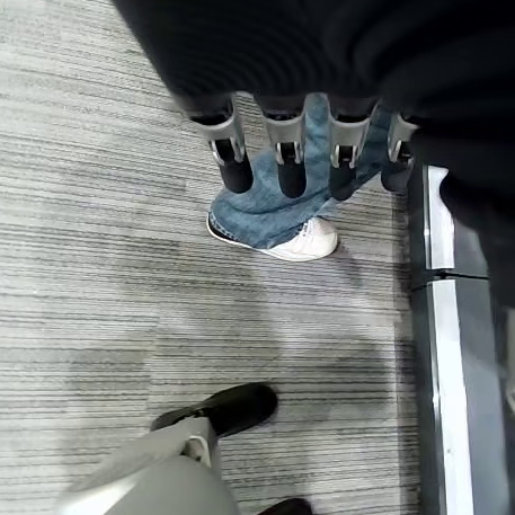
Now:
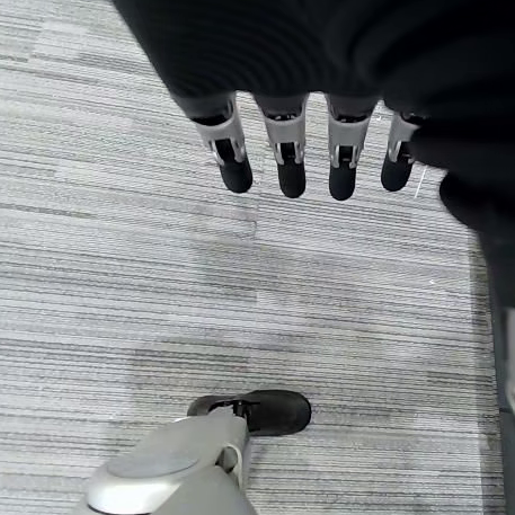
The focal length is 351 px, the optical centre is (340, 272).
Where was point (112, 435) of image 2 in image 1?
[37, 308]
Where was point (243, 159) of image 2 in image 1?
on the gripper
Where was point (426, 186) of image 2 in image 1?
hidden
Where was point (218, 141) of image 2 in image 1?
on the gripper
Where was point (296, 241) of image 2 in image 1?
hidden
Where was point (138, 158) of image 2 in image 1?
[52, 42]
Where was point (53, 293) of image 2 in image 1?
out of view
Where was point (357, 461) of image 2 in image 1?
[286, 332]
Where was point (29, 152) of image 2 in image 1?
out of view
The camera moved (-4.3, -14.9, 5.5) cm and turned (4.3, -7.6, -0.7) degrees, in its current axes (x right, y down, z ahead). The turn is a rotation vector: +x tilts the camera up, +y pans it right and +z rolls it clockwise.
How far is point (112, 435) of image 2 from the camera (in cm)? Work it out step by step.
Match in image 1: (37, 308)
Lens distortion: small
Without the rotation = (37, 308) rotated by (-4.3, 7.6, 0.7) degrees = (107, 327)
Disparity in y = 327 − 435 = -108 px
Pixels from centre = 327 − 272 = 55 px
Depth = (focal length × move down − pixels from centre × move ahead) ÷ disparity = (351 × (-14.9) − 55 × 5.5) ÷ (-108) = (-5229.9 − 302.5) ÷ (-108) = -5532.4 ÷ (-108) = 51.2 cm
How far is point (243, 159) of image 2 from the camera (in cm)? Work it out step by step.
Match in image 1: it moves with the camera, so can't triangulate
Depth ≈ 18.1 cm
